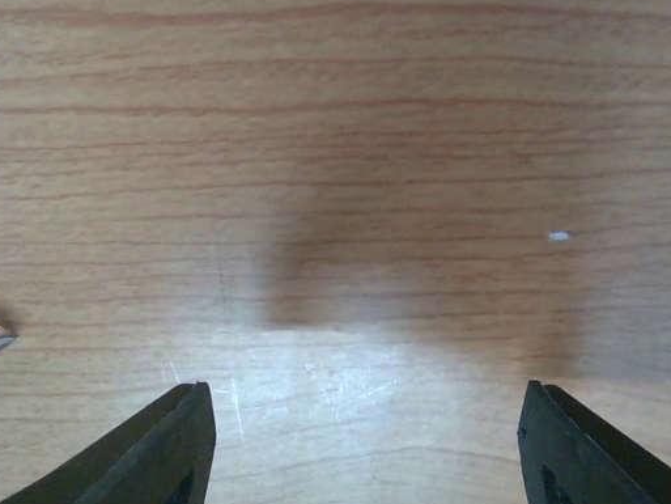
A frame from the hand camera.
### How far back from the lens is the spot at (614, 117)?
Looks like 88 millimeters.

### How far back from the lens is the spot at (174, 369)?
Looks like 124 millimeters.

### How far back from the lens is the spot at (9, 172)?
Looks like 116 millimeters.

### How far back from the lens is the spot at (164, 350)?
Looks like 122 millimeters.

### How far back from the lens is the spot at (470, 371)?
Looks like 109 millimeters.

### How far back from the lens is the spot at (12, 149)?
Looks like 115 millimeters.

